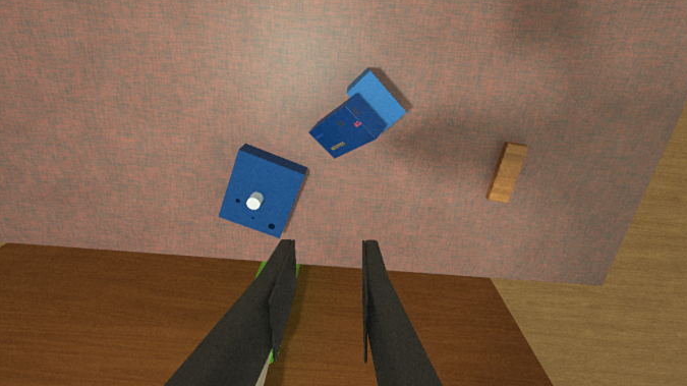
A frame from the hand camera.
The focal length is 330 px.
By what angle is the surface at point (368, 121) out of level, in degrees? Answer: 43
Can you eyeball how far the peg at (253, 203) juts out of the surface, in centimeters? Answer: 1.9
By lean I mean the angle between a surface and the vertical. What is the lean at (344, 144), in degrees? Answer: 44
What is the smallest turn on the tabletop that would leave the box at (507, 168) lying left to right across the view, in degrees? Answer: 81
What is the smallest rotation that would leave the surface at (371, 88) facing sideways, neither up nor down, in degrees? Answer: 90
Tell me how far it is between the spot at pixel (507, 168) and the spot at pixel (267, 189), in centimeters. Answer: 33.2
